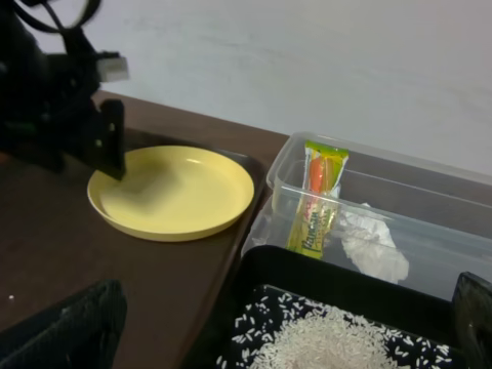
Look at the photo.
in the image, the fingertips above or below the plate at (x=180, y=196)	below
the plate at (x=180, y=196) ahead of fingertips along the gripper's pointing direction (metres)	0.284
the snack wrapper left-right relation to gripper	right
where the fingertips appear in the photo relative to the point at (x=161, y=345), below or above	above
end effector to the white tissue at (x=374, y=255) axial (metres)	0.197
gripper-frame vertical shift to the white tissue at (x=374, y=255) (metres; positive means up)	-0.130
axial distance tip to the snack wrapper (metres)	0.258
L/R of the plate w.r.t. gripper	left
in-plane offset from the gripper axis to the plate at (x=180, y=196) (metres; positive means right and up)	-0.123, -0.109
